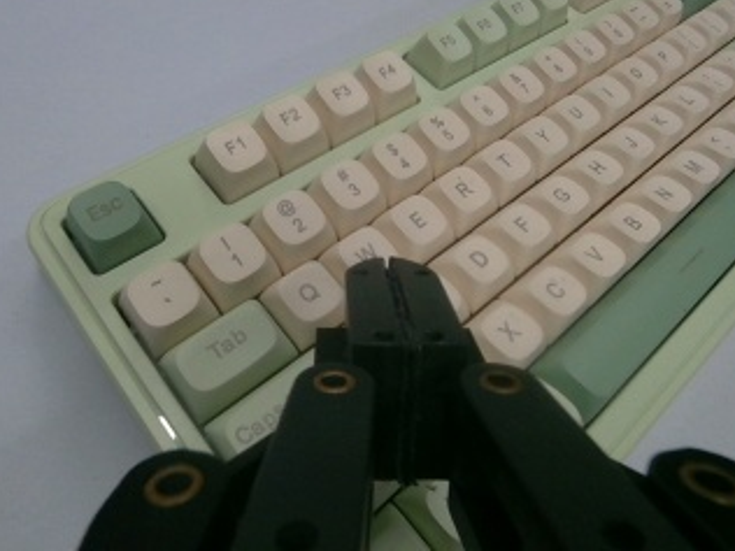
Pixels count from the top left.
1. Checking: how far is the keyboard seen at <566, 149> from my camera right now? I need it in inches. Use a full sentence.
Looking through the camera, the keyboard seen at <566, 149> is about 6.4 in away.
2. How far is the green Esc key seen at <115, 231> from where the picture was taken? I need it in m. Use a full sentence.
Looking through the camera, the green Esc key seen at <115, 231> is about 0.122 m away.
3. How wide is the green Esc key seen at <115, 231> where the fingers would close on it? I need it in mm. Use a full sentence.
A gripper closing on the green Esc key seen at <115, 231> needs an opening of about 19 mm.
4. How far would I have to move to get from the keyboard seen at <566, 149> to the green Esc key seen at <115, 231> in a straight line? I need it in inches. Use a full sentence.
The segment joining the keyboard seen at <566, 149> and the green Esc key seen at <115, 231> has a length of 5.4 in.
